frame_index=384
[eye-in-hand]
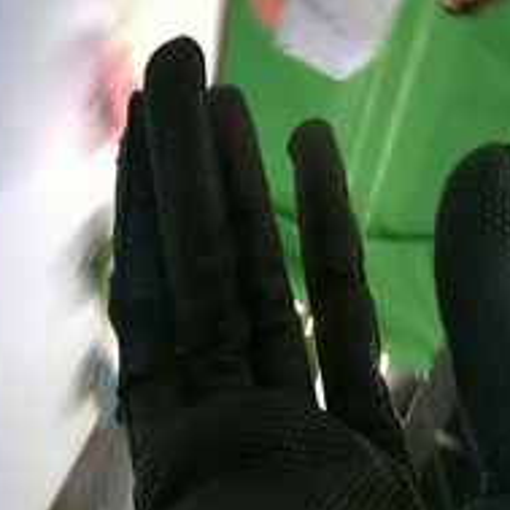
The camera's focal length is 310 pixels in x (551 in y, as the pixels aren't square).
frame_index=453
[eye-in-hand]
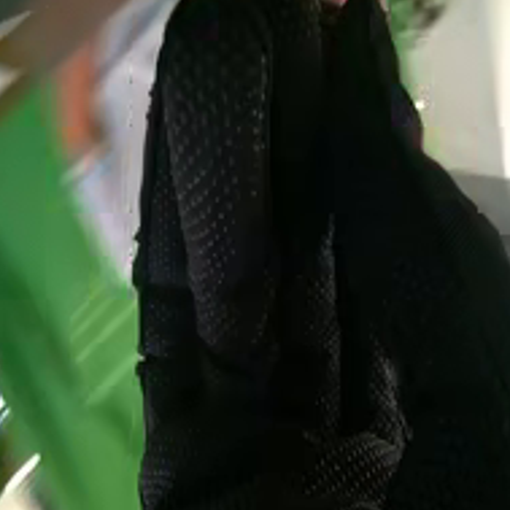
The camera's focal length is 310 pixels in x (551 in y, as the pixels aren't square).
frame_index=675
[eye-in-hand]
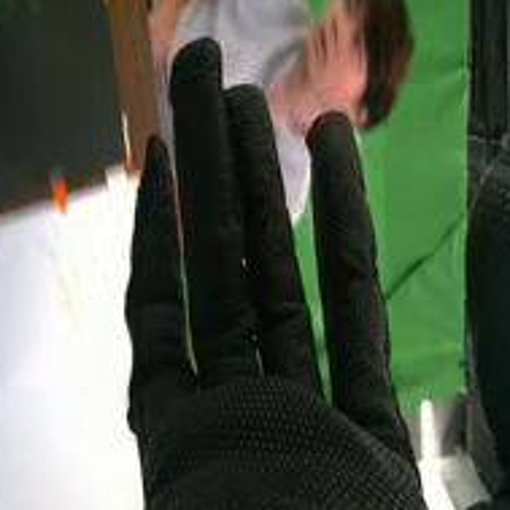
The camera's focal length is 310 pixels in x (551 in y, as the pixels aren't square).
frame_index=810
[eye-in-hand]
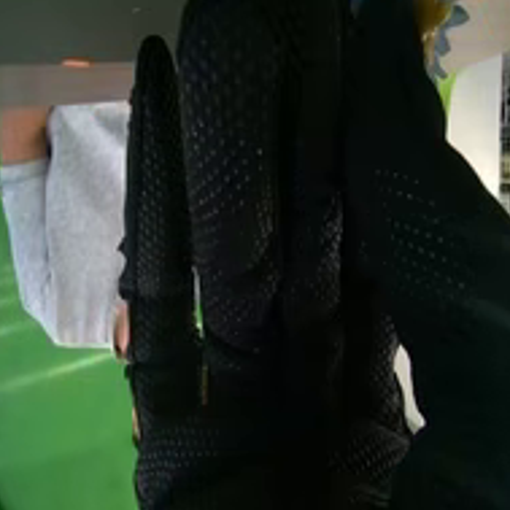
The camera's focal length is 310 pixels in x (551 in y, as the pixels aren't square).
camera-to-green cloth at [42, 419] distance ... 1122 millimeters
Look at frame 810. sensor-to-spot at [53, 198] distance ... 688 millimeters
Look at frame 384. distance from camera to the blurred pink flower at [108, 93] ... 200 millimeters
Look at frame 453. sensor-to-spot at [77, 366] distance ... 1053 millimeters
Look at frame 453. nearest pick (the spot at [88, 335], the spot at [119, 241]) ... The spot at [119, 241]
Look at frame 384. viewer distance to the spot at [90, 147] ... 197 millimeters
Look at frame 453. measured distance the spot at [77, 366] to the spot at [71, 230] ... 265 millimeters
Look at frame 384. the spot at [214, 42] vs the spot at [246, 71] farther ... The spot at [246, 71]
